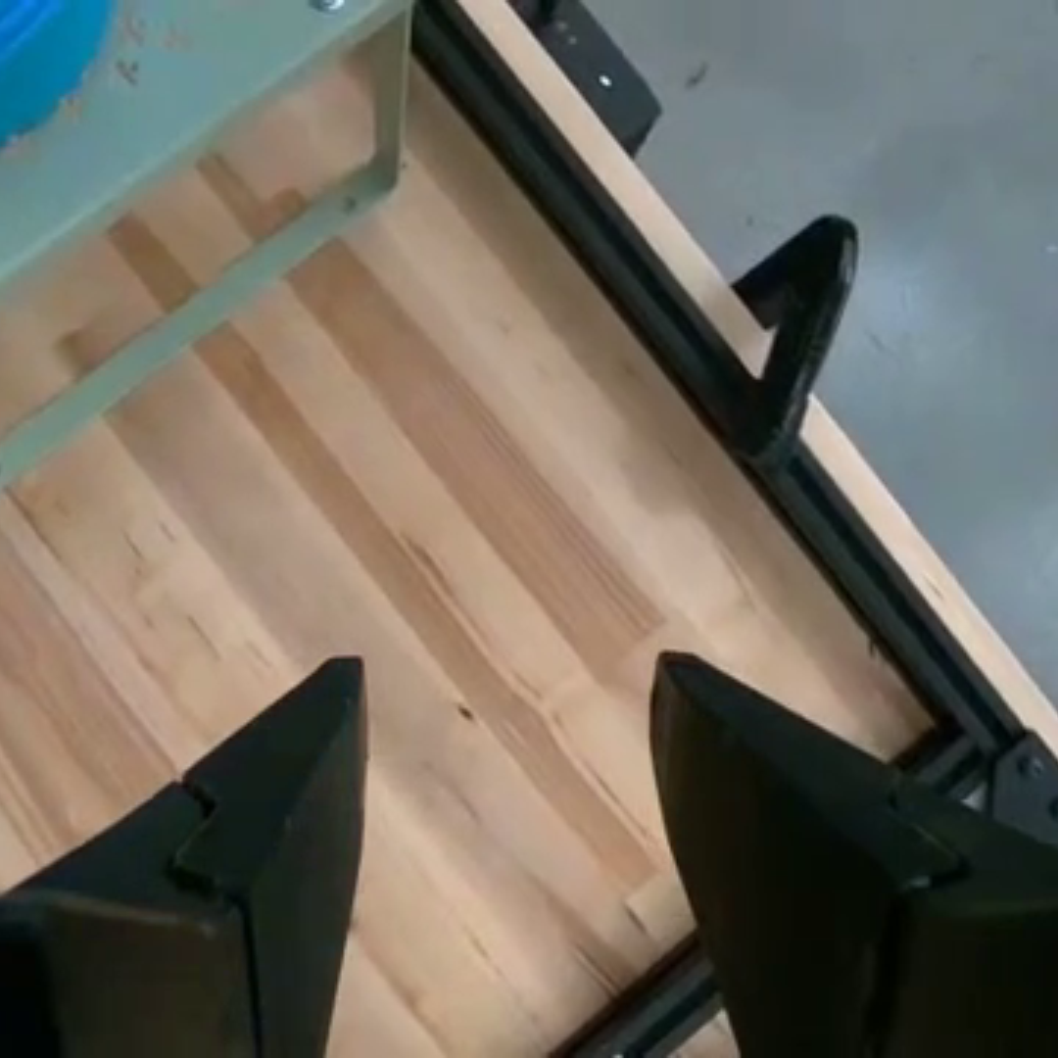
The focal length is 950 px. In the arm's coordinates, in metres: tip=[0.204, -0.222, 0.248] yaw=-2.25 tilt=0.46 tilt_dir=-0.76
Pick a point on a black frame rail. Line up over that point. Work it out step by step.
Black frame rail: at (977, 750)
Going straight down, the gripper lands at: (427, 643)
Gap right in the picture ≈ 0.211 m
Gap up in the picture ≈ -0.042 m
Picture right, in the arm's axes = (cos(yaw), sin(yaw)) = (cos(-2.25), sin(-2.25)) = (-0.628, -0.778)
Picture up, in the arm's axes = (-sin(yaw), cos(yaw)) = (0.778, -0.628)
Move = gap right × picture right + gap up × picture up = 0.211 × (-0.628, -0.778) + (-0.042) × (0.778, -0.628) = (-0.165, -0.138) m
Goal = tip + move = (0.204, -0.222) + (-0.165, -0.138) = (0.039, -0.360) m
Length of the move = √((-0.165)² + (-0.138)²) = 0.215 m
Lined up before moving (within 0.02 m)? 0.215 ≥ 0.02, so no
